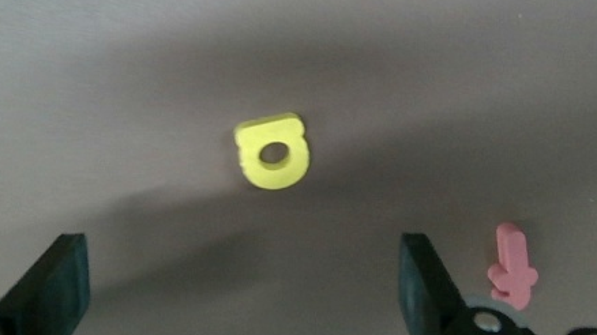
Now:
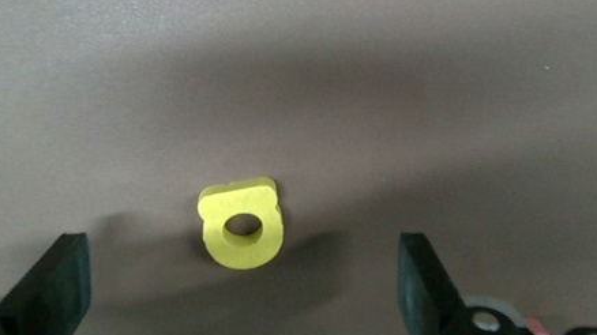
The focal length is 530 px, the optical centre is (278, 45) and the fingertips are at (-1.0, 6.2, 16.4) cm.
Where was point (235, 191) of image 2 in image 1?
[266, 123]
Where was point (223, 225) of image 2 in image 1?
[258, 153]
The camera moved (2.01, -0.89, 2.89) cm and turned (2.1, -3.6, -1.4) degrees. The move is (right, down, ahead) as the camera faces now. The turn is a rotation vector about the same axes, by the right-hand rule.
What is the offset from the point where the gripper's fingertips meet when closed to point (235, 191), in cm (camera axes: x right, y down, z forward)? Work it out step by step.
Same point in image 1: (266, 123)
Lens distortion: small
With the camera's turn undone = (266, 123) rotated by (-2.1, 3.6, 1.4) degrees = (297, 143)
Shift in x = 297 - 235 = 62 px
Pixels from centre = 297 - 278 = 19 px
Depth = (focal length * move right - pixels from centre * move ahead) / shift = (530 * 2.01 - 19 * 2.89) / 62 = (1065.3 - 54.91) / 62 = 1010.39 / 62 = 16.3 cm
Right of the camera = (x - centre x) * depth / focal length = (235 - 278) * 16.3 / 530 = -1.3 cm
Down from the camera = (y - centre y) * depth / focal length = (191 - 45) * 16.3 / 530 = 4.5 cm
From the fingertips = (right, down, depth) - fingertips = (-1.3, 4.5, 16.3) - (-1.0, 6.2, 16.4) = (-0.3, -1.7, -0.1) cm
Between the fingers? maybe
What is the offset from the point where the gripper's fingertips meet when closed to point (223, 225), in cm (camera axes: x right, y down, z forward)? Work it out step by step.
Same point in image 1: (258, 153)
Lens distortion: small
With the camera's turn undone = (258, 153) rotated by (-2.1, 3.6, 1.4) degrees = (288, 173)
Shift in x = 288 - 223 = 65 px
Pixels from centre = 288 - 278 = 10 px
Depth = (focal length * move right - pixels from centre * move ahead) / shift = (530 * 2.01 - 10 * 2.89) / 65 = (1065.3 - 28.9) / 65 = 1036.4 / 65 = 15.9 cm
Right of the camera = (x - centre x) * depth / focal length = (223 - 278) * 15.9 / 530 = -1.6 cm
Down from the camera = (y - centre y) * depth / focal length = (225 - 45) * 15.9 / 530 = 5.4 cm
From the fingertips = (right, down, depth) - fingertips = (-1.6, 5.4, 15.9) - (-1.0, 6.2, 16.4) = (-0.6, -0.8, -0.5) cm
Between the fingers? yes
